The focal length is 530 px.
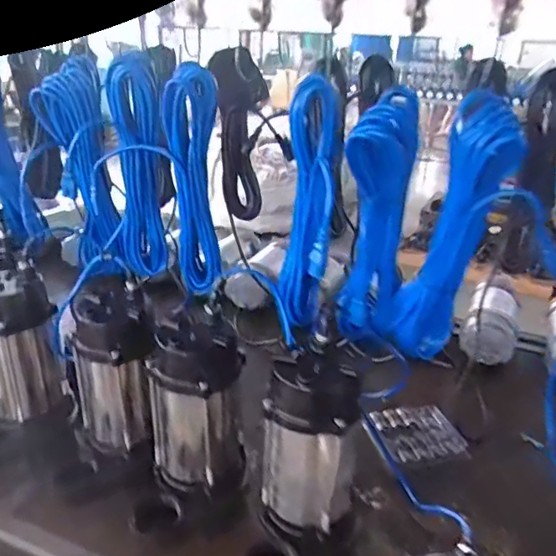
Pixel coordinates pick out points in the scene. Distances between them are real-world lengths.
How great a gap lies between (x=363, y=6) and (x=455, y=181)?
0.825 ft

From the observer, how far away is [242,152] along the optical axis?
45.56 inches

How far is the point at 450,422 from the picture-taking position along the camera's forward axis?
1.073 m

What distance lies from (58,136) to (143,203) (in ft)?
0.553

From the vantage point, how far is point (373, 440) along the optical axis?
100.2 centimetres

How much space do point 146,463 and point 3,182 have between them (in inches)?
22.58

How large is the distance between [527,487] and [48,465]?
84.6 centimetres

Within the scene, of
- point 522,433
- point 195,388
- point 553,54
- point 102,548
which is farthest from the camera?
point 522,433

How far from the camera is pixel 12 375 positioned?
889 mm

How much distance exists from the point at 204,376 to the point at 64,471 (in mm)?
285

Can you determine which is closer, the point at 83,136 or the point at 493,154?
the point at 493,154

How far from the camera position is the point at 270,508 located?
750mm

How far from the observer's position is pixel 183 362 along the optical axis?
0.715 m

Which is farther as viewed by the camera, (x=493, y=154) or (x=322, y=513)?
(x=322, y=513)

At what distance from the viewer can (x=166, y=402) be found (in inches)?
30.06

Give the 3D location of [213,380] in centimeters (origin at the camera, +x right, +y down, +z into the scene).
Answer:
(-9.2, 14.5, 74.5)

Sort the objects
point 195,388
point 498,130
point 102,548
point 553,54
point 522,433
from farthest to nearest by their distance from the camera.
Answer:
point 522,433, point 553,54, point 102,548, point 195,388, point 498,130

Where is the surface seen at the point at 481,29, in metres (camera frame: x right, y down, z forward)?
(0.249, -0.304, 0.645)

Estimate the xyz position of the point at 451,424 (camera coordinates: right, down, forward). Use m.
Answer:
(0.351, 0.297, 1.066)

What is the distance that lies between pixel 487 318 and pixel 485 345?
0.071 m

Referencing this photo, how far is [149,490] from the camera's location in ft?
2.563

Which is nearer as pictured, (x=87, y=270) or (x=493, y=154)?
(x=493, y=154)

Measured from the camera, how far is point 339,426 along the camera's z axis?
647 mm
